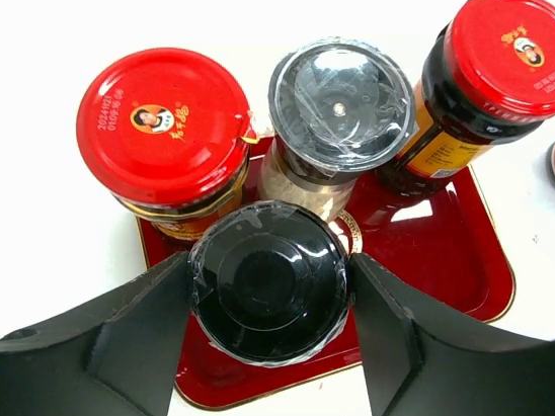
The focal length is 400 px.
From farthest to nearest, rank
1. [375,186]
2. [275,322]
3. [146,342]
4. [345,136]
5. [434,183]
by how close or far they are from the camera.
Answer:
1. [375,186]
2. [434,183]
3. [345,136]
4. [275,322]
5. [146,342]

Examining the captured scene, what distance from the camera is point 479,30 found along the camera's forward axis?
0.17 meters

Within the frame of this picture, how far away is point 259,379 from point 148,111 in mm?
179

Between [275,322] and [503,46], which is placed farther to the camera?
[503,46]

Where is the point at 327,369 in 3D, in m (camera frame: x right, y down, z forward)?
(0.032, 0.103, 0.247)

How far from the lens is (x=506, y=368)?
0.04m

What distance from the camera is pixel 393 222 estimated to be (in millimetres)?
290

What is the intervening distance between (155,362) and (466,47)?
0.17m

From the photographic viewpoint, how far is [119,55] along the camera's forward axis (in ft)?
1.01

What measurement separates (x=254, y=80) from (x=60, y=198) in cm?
16.7

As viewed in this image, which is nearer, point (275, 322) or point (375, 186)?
point (275, 322)

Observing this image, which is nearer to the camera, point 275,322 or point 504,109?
point 275,322

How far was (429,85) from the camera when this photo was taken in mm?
195

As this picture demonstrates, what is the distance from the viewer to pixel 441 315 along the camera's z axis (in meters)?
0.08

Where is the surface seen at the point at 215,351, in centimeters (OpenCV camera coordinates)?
(-4.0, 9.4, 25.4)

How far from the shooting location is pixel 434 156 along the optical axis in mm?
225

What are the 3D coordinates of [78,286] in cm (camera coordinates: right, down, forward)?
(-13.2, 5.2, 26.1)

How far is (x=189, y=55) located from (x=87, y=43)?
0.659 feet

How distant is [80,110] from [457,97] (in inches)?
6.27

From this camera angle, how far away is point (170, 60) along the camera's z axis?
0.510ft

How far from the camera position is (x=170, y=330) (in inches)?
4.72

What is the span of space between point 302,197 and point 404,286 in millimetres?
119

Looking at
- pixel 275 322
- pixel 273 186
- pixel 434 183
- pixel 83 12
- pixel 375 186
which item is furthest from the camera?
pixel 83 12
